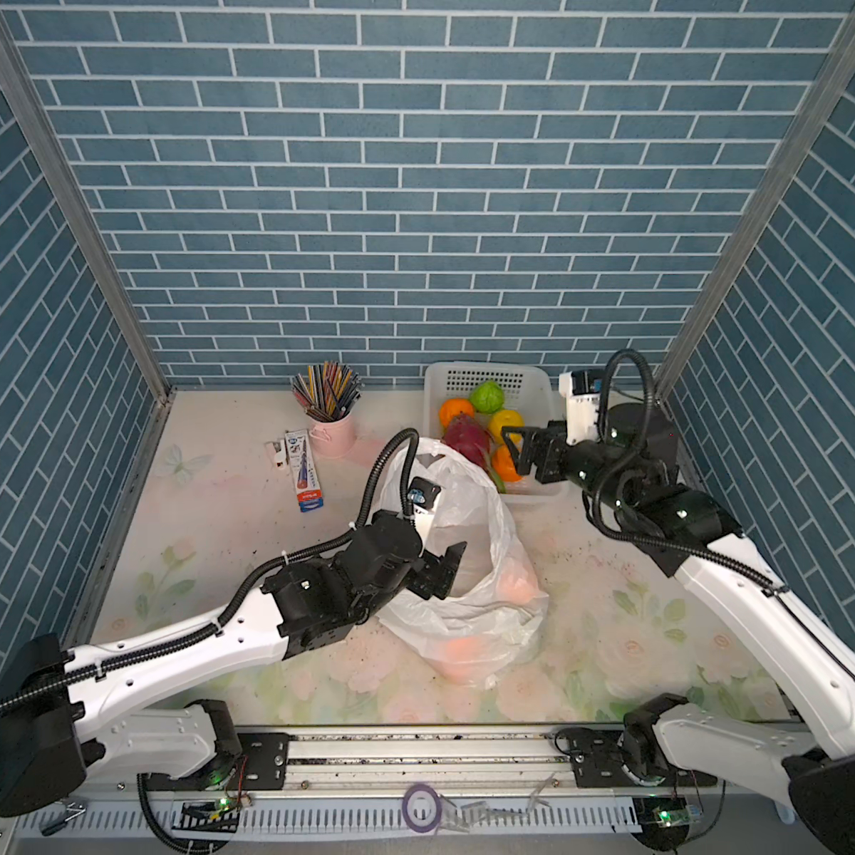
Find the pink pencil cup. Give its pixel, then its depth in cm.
(334, 439), 105.0 cm
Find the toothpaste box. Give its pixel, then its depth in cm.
(303, 464), 107.9 cm
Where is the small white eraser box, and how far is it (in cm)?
(277, 456), 108.4 cm
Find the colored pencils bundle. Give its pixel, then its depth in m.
(326, 391), 1.055 m
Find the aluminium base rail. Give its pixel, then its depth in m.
(484, 794), 0.726 m
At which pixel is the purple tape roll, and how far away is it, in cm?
(416, 788), 73.6 cm
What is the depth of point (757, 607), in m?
0.461
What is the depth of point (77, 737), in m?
0.392
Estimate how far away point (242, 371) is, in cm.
124.1
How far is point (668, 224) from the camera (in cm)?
96.2
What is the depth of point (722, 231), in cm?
97.7
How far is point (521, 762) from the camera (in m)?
0.767
